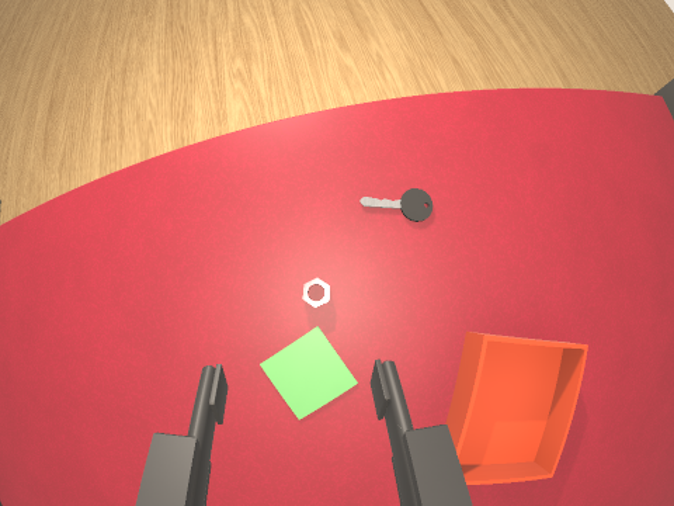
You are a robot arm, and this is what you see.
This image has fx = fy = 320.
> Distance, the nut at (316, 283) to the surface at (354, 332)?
Best guess: 4.8 centimeters.
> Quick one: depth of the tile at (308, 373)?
Roughly 23.5 centimeters from the viewpoint.
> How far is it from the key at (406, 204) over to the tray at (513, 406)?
It's about 19.7 centimeters.
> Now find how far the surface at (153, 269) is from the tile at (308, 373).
Around 15.6 centimeters.
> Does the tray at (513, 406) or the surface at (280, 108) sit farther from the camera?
The surface at (280, 108) is further away.
